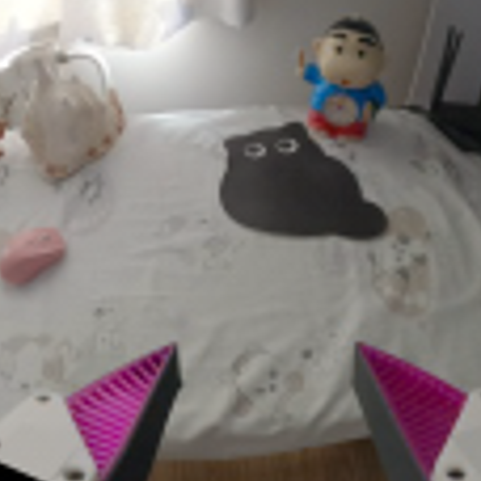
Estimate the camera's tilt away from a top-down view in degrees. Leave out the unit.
39

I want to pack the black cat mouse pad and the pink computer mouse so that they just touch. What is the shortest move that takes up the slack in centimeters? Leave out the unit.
21.8

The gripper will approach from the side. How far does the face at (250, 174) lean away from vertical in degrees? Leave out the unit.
89

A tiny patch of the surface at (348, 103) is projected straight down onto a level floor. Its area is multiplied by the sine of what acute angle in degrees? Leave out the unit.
4

